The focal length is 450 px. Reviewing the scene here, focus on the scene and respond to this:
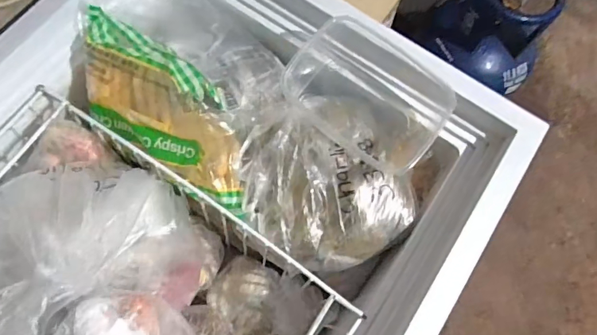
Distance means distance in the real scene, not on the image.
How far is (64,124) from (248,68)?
255 millimetres

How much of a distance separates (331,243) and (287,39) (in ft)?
0.96

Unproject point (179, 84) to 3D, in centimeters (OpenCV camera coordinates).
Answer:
(-14.6, -10.2, 55.0)

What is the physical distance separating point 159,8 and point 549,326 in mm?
1216

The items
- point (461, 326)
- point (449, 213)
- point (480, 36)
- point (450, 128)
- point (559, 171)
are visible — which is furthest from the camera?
point (559, 171)

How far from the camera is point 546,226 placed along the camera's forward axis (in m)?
1.30

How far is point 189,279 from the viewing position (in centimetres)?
60.6

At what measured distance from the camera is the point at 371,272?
66.1 centimetres

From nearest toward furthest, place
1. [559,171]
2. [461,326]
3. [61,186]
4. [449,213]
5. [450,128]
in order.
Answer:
[61,186] < [449,213] < [450,128] < [461,326] < [559,171]

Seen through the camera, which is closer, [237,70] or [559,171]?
[237,70]

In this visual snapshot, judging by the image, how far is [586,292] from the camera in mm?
1222

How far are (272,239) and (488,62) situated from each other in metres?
0.72

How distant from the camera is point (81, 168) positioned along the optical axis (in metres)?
0.54

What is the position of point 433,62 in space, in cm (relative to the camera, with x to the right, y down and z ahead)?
(17.4, -13.6, 57.9)

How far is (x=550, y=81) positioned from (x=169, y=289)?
54.48 inches

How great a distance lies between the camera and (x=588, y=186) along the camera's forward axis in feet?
4.44

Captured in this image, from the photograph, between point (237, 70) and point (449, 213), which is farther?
point (237, 70)

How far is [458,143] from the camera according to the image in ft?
2.01

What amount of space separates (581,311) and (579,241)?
0.19 meters

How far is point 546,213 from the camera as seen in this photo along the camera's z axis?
1309 mm

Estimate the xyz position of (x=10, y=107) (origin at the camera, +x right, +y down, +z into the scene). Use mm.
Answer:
(-376, -78, 585)

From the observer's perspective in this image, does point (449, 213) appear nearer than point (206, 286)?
Yes

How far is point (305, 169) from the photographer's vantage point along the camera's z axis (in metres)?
0.57
